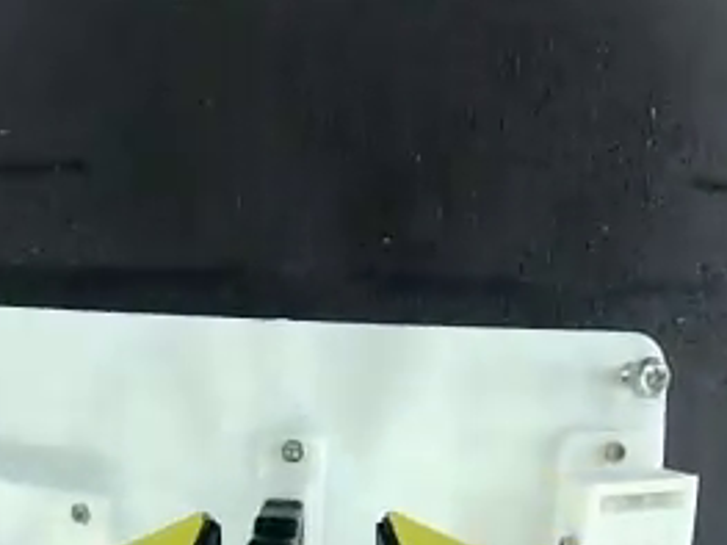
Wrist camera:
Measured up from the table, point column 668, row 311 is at 0.0 cm.
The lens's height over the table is 14.3 cm.
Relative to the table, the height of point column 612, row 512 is 2.9 cm.
